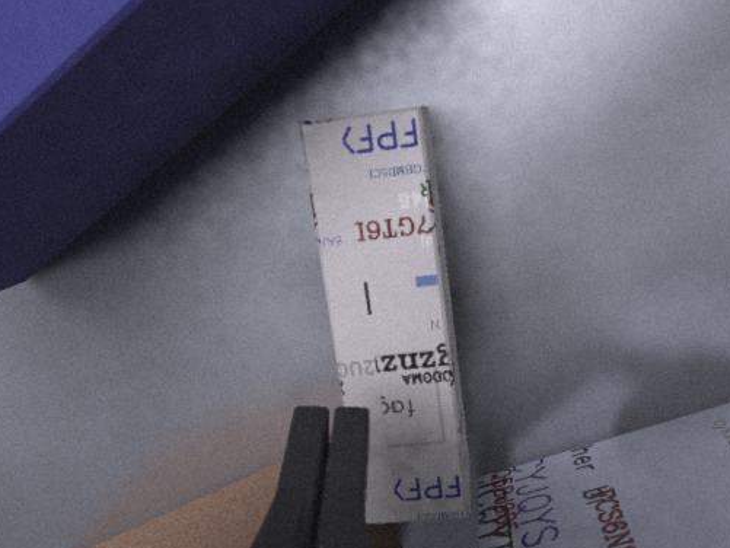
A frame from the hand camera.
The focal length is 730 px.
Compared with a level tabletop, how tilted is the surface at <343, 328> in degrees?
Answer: 1
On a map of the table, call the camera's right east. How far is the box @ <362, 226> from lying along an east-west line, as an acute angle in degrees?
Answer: 82
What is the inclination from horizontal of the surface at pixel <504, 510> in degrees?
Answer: 90
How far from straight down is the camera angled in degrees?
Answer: 15
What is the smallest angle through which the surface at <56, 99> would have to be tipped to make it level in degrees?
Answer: 90
